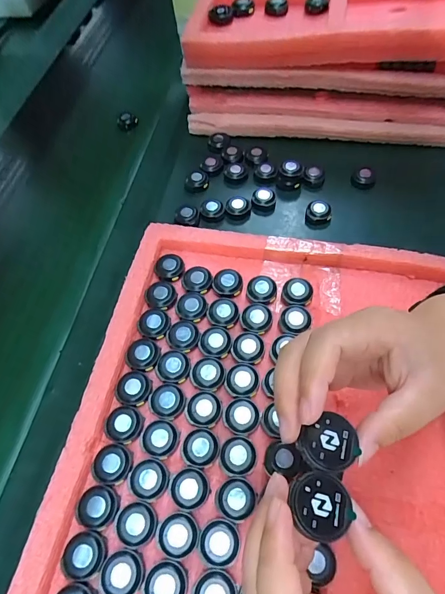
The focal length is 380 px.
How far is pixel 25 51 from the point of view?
0.790 metres

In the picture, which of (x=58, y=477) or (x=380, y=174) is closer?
(x=58, y=477)

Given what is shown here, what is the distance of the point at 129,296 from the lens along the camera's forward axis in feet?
1.194

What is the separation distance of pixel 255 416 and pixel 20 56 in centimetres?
88.6

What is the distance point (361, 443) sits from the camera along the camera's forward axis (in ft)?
0.635

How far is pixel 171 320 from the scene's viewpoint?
366mm

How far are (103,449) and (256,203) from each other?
312 mm

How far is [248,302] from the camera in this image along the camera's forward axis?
37.4 cm

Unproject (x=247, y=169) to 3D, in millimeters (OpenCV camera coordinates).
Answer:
(32, -167, 492)

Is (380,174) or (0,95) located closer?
(380,174)

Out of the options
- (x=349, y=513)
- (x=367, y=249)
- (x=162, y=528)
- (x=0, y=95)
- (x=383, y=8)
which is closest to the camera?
(x=349, y=513)

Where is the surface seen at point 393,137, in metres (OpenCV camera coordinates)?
(0.223, -0.208, 0.490)

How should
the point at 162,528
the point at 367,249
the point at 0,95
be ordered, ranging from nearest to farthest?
the point at 162,528
the point at 367,249
the point at 0,95

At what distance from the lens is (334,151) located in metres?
0.509

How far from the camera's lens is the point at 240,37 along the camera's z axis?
0.481m

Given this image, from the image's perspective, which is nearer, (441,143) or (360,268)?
(360,268)

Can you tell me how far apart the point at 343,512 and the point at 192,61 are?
50.7cm

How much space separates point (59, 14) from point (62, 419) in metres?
0.865

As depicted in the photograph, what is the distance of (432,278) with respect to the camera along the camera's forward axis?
0.371 m

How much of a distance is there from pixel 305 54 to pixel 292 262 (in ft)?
0.832

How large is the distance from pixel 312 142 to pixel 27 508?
51.7cm

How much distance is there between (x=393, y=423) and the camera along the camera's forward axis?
0.641 ft

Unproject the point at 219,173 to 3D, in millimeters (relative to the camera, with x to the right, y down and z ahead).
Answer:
(-4, -161, 491)
